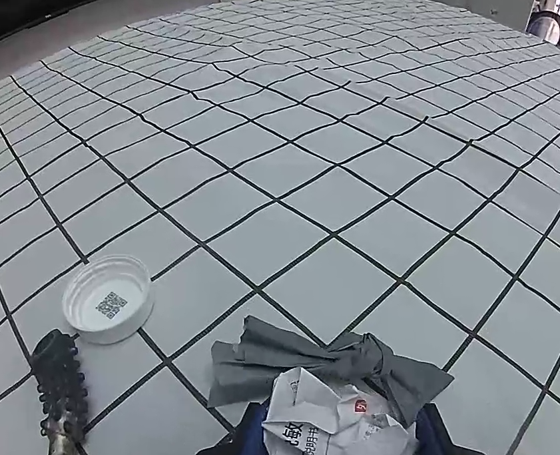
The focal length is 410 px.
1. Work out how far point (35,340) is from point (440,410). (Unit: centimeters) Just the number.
17.0
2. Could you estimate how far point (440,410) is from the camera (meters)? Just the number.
0.127
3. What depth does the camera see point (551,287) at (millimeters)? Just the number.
170
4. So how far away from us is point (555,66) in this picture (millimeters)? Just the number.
509
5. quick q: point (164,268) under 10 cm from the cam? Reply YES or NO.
NO.
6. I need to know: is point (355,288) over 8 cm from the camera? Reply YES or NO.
YES.
